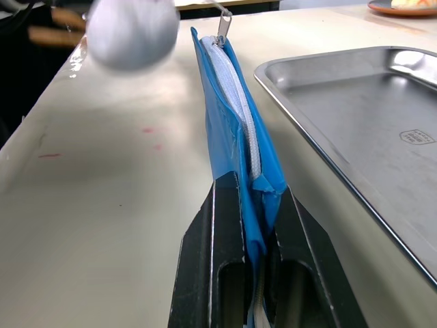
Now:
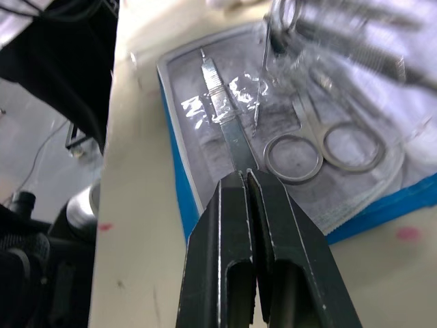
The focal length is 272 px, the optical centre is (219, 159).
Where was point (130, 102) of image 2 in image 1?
[21, 151]
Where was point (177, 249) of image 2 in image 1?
out of view
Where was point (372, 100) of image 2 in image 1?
hidden
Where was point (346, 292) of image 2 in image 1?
on the gripper
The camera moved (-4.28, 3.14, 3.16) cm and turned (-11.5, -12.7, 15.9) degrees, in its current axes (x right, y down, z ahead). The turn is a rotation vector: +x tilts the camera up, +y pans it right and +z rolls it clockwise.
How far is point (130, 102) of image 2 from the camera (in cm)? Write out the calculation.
In image 1: (21, 151)
Lens distortion: small
Without the rotation = (21, 151) rotated by (11.5, 12.7, -15.9) degrees = (98, 141)
Disparity in y = 141 - 102 = 39 px
Pixels from centre = 141 - 159 = -18 px
Depth = (focal length · move down - pixels from centre · move ahead) / disparity = (272 · 3.14 - (-18) · 3.16) / 39 = (854.08 - (-56.88)) / 39 = 910.96 / 39 = 23.4 cm
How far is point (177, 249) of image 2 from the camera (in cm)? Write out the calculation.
In image 1: out of view, so can't triangulate
Depth by eye ≈ 12.4 cm
